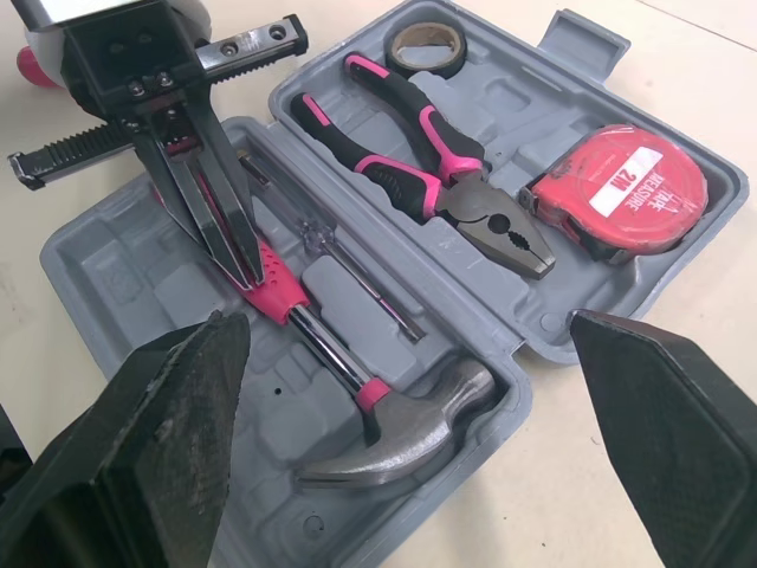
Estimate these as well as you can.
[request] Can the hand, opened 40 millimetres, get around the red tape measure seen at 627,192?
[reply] no
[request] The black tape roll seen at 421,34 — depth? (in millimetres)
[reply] 256 millimetres
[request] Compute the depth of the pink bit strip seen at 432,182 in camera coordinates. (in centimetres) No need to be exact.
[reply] 20 centimetres
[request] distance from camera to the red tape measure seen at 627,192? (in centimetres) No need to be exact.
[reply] 18 centimetres
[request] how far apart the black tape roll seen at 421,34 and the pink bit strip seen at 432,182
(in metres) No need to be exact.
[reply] 0.11 metres
